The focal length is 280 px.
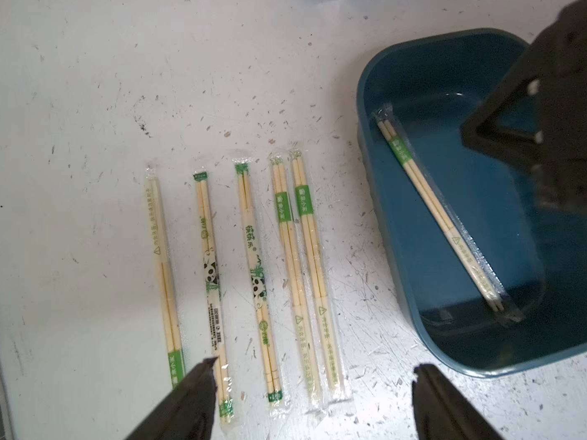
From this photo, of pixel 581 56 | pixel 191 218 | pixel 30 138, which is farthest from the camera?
pixel 30 138

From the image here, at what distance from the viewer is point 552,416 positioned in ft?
0.727

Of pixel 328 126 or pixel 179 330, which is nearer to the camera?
pixel 179 330

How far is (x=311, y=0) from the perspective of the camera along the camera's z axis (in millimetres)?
310

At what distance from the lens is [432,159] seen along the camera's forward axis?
26.6 cm

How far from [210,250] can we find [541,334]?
0.283 m

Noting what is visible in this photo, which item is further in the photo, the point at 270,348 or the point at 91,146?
the point at 91,146

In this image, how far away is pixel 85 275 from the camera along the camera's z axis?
0.267m

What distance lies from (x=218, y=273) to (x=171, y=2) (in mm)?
283

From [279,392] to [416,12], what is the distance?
0.390 meters

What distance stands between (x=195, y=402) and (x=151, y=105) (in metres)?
0.290

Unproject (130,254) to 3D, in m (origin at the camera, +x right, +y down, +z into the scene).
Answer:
(-0.148, 0.029, 0.269)

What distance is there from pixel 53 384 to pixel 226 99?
28.2cm

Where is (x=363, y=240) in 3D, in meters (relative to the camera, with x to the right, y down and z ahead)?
(0.067, 0.019, 0.259)

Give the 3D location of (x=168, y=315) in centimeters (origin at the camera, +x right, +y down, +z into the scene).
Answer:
(-10.8, 7.9, 25.6)

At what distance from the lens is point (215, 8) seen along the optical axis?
1.032 feet

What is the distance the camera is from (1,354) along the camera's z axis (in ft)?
0.848

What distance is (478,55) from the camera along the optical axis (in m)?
0.237

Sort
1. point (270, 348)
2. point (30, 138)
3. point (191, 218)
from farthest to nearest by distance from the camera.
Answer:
point (30, 138) > point (191, 218) > point (270, 348)

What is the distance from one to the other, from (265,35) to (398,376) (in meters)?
0.345

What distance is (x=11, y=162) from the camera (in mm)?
292

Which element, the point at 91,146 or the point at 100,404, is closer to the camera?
the point at 100,404

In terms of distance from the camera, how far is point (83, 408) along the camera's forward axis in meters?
0.246
